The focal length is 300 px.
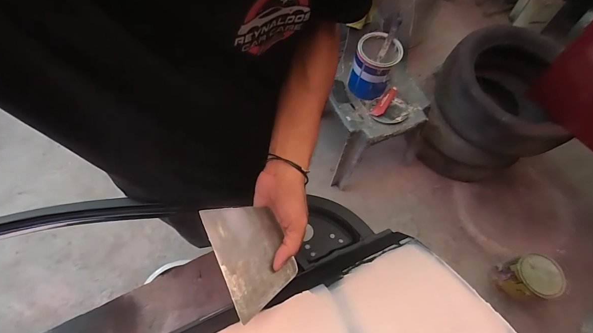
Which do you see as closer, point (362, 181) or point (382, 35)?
point (382, 35)

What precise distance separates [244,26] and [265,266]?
28.4 cm

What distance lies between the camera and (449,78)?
3.971 ft

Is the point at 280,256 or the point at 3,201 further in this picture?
the point at 3,201

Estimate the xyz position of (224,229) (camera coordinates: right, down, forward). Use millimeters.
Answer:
(-94, 82, 395)

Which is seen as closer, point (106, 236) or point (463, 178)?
point (106, 236)

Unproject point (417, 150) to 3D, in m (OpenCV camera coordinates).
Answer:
(0.590, -0.079, 1.484)

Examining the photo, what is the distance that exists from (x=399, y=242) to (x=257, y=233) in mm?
213

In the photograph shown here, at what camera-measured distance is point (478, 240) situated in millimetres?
1402

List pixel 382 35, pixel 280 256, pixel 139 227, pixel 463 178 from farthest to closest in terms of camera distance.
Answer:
pixel 463 178 > pixel 139 227 > pixel 382 35 > pixel 280 256

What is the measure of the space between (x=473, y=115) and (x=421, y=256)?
891 mm

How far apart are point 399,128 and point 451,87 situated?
0.255m

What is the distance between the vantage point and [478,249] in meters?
1.458

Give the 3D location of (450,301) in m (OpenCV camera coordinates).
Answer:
(0.193, 0.170, 0.384)

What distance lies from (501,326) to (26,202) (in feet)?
6.219

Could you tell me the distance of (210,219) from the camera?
1.285 ft

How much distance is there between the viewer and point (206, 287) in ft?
2.117

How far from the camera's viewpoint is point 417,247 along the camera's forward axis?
0.440 metres

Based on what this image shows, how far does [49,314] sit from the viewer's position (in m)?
1.219

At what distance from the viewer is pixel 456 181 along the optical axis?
57.71 inches

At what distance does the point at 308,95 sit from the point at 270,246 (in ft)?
0.705

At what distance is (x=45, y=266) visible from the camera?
1276 millimetres

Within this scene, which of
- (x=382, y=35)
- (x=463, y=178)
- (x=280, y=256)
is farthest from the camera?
(x=463, y=178)
